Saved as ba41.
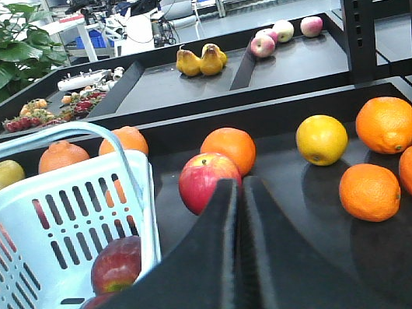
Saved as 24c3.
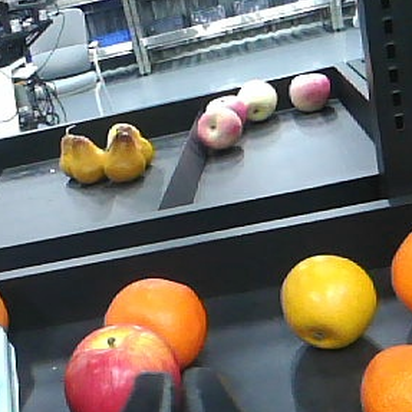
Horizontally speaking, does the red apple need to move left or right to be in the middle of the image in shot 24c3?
left
